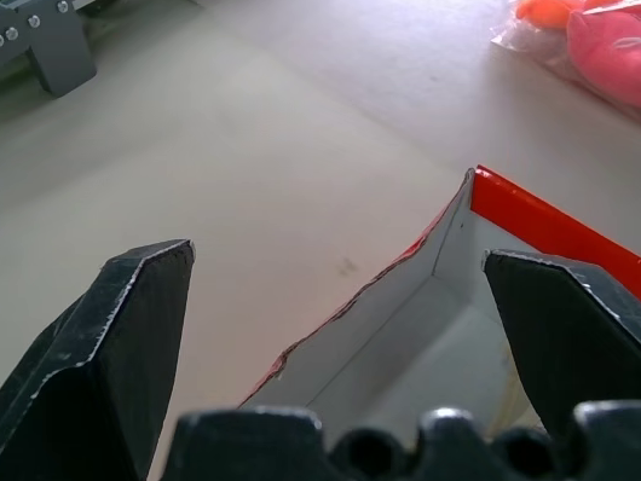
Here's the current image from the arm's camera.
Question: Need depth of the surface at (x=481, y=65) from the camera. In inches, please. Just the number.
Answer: 15.1

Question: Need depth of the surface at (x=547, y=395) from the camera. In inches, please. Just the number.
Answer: 3.2

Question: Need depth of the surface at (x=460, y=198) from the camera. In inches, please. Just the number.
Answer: 7.9

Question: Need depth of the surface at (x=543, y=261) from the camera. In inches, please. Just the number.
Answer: 3.2

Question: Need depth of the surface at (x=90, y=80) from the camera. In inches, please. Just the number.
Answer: 13.7

